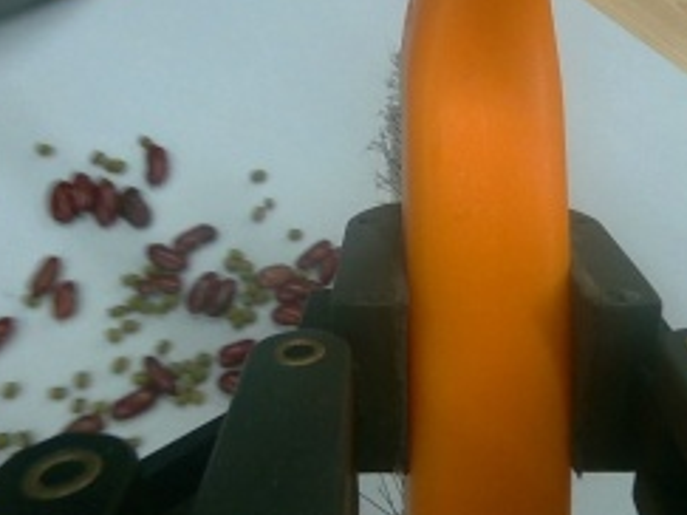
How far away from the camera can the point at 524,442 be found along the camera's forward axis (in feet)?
0.224

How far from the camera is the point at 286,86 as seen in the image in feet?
0.883

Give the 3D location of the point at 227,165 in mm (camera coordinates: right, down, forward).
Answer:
(-44, -36, 249)

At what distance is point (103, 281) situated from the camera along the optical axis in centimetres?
22.4

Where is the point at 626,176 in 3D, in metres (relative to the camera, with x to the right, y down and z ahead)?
(0.125, -0.036, 0.259)

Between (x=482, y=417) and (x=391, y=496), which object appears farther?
(x=391, y=496)

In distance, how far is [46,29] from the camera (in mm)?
272

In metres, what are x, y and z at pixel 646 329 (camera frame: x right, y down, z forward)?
(0.035, 0.008, 0.068)

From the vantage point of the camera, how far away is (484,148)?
6.6 centimetres

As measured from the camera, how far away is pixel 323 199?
0.802ft

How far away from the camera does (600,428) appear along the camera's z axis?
0.071 metres

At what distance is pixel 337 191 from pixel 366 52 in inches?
2.98

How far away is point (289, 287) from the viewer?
226 mm

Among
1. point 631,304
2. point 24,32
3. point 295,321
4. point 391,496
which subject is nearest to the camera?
point 631,304

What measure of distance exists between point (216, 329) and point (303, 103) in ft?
0.346

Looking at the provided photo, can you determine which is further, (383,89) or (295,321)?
(383,89)

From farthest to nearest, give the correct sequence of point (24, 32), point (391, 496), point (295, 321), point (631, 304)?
point (24, 32)
point (295, 321)
point (391, 496)
point (631, 304)

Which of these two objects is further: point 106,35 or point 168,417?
point 106,35

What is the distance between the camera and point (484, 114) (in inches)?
2.59

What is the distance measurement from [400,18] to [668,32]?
0.161 meters

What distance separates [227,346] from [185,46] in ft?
0.452

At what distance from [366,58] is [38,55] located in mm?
134
